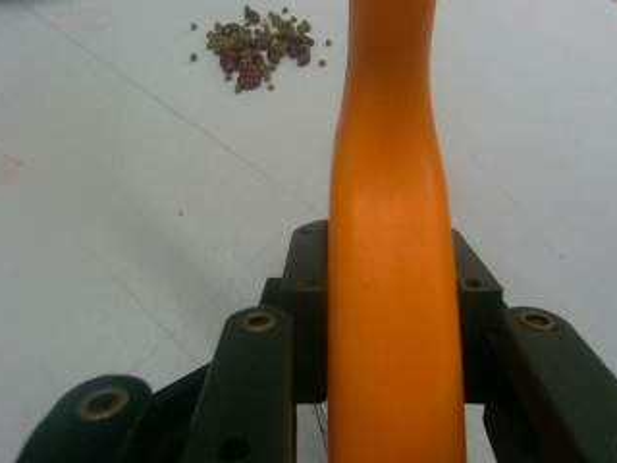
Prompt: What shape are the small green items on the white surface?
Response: They are small and round.

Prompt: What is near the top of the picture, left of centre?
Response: It is a small pile of mixed beans.

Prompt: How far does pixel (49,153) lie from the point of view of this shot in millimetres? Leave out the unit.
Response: 260

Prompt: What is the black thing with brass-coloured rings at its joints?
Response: It is a robot gripper.

